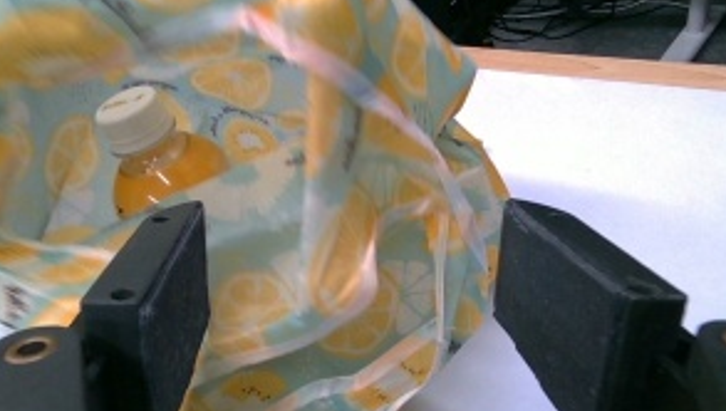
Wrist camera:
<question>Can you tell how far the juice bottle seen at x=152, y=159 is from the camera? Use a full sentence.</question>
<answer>In camera coordinates, the juice bottle seen at x=152, y=159 has a depth of 233 millimeters.</answer>
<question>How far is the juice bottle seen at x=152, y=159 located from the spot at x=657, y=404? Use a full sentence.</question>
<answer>The spot at x=657, y=404 lies at a distance from the juice bottle seen at x=152, y=159 of about 212 millimeters.</answer>
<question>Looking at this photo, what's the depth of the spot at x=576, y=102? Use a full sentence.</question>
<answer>The camera's distance to the spot at x=576, y=102 comes out to 429 millimeters.</answer>
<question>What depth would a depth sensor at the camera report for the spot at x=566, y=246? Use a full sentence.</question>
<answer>The camera sees the spot at x=566, y=246 at a depth of 84 millimeters.</answer>
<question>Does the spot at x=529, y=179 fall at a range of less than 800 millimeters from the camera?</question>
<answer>Yes.</answer>
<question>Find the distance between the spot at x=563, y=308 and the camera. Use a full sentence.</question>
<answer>From the lens, the spot at x=563, y=308 is about 83 millimeters away.</answer>
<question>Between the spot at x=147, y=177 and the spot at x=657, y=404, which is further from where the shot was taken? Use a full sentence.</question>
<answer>Of the spot at x=657, y=404 and the spot at x=147, y=177, the camera is farther from the spot at x=147, y=177.</answer>
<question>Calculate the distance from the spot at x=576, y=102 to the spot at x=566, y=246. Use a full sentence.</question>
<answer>The 3D distance between the spot at x=576, y=102 and the spot at x=566, y=246 comes to 379 millimeters.</answer>
